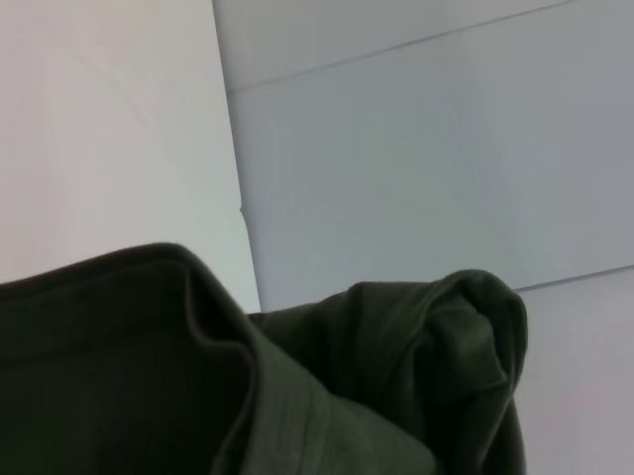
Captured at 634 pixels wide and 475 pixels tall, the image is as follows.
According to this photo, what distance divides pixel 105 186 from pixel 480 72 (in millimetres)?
576

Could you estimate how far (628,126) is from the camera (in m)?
0.78

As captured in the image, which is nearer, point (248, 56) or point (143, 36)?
point (143, 36)

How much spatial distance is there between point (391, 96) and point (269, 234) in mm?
259

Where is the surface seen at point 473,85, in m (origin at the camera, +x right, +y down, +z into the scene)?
(0.222, -0.213, 0.830)

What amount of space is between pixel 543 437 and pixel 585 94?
0.44 metres

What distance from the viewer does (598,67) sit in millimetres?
800

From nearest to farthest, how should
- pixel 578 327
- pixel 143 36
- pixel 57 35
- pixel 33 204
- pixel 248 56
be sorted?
pixel 33 204 < pixel 57 35 < pixel 143 36 < pixel 578 327 < pixel 248 56

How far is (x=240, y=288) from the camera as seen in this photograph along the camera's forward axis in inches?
29.24

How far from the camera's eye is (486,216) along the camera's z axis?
789 mm

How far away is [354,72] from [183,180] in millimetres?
362

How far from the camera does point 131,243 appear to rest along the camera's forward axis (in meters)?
0.47

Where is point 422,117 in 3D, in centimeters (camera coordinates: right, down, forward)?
(15.4, -17.2, 83.6)

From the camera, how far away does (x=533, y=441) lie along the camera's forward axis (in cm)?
72.3

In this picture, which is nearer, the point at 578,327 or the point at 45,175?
the point at 45,175

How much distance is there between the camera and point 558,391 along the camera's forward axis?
72.9 cm

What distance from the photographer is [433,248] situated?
0.79 metres

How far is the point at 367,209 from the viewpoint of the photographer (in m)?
0.82

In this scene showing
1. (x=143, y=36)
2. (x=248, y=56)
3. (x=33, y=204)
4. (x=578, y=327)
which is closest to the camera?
(x=33, y=204)

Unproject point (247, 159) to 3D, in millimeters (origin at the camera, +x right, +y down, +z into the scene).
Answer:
(-92, -119, 880)

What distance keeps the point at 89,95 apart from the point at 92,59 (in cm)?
3.9

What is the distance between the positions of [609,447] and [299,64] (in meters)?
0.65

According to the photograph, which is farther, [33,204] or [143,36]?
[143,36]
